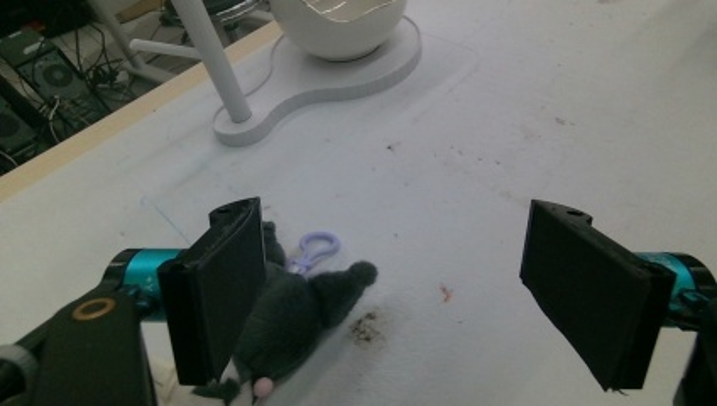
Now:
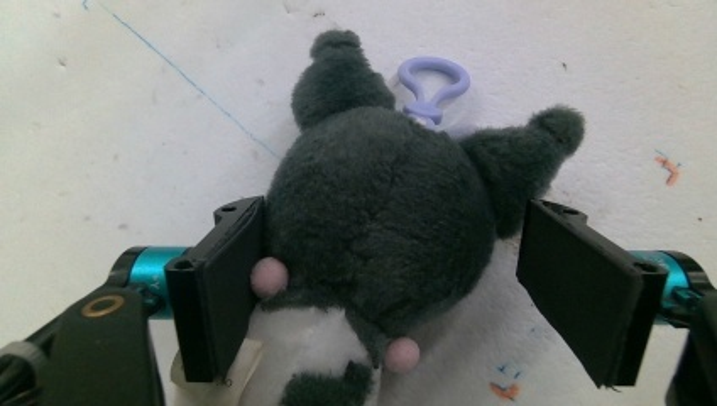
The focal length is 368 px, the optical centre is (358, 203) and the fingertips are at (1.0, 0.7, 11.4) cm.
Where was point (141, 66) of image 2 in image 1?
[165, 236]
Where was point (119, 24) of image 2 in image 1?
[158, 212]
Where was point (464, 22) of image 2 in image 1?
[345, 211]
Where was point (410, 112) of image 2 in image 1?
[295, 263]
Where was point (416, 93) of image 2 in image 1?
[304, 252]
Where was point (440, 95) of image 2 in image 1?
[316, 253]
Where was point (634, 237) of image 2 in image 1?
[423, 333]
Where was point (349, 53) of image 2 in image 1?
[267, 233]
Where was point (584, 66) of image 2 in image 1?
[406, 235]
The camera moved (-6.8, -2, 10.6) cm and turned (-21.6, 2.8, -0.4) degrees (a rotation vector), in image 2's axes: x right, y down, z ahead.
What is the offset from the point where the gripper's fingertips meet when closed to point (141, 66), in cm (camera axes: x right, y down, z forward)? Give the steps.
Match in image 1: (165, 236)
Lens distortion: small, but the parallax is too slight for a reliable depth
Depth ≈ 16.3 cm
Right of the camera = (x - centre x) · depth / focal length = (141 - 358) · 16.3 / 368 = -9.6 cm
Down from the camera = (y - centre y) · depth / focal length = (66 - 203) · 16.3 / 368 = -6.1 cm
Offset = (right, down, depth) - fingertips = (-9.6, -6.1, 16.3) - (1.0, 0.7, 11.4) = (-10.6, -6.8, 4.9) cm
Would the fingertips close on that exact spot? no
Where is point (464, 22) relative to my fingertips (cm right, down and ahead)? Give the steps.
Match in image 1: (345, 211)
Lens distortion: small
With the camera's turn undone = (345, 211) rotated by (21.6, -2.8, 0.4) degrees = (326, 66)
Shift in x = 326 - 464 = -138 px
Pixels from centre = 326 - 358 = -32 px
Depth = (focal length · move right - pixels from centre · move ahead) / shift = (368 · (-6.8) - (-32) · 10.6) / (-138) = (-2502.4 - (-339.2)) / (-138) = -2163.2 / (-138) = 15.7 cm
Right of the camera = (x - centre x) · depth / focal length = (464 - 358) · 15.7 / 368 = 4.5 cm
Down from the camera = (y - centre y) · depth / focal length = (22 - 203) · 15.7 / 368 = -7.7 cm
Offset = (right, down, depth) - fingertips = (4.5, -7.7, 15.7) - (1.0, 0.7, 11.4) = (3.5, -8.4, 4.3) cm
Would the fingertips close on that exact spot? no
